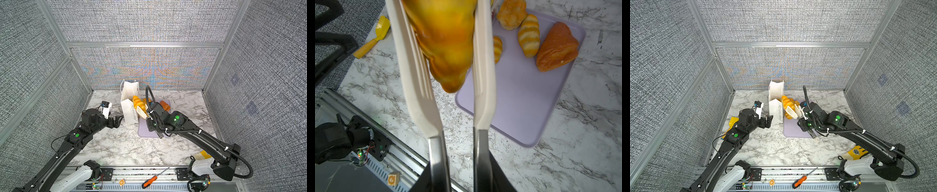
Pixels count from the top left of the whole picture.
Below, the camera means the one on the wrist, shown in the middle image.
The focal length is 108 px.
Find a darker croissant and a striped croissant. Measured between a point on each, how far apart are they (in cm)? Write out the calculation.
Darker croissant: at (557, 48), depth ≈ 29.0 cm
Striped croissant: at (529, 35), depth ≈ 31.6 cm
Difference in the image plane ≈ 7.6 cm
Depth difference = 31.6 - 29.0 = 2.6 cm
Distance = sqrt(difference in the image plane^2 + depth difference^2) = sqrt(7.6^2 + 2.6^2) = 8.0 cm
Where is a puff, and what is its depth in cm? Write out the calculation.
Position in the image: (511, 14)
Edge pixels: (497, 15), (527, 15)
Size in pixels = 527 - 497 = 30 px
Actual size ≈ 9.1 cm
Depth = focal length * actual size / size in pixels = 108 * 9.1 / 30 = 32.8 cm
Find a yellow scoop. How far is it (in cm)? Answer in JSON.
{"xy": [380, 31], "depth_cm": 45.4}
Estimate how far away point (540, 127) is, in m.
0.301
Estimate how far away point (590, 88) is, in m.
0.298
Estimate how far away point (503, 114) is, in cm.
32.6
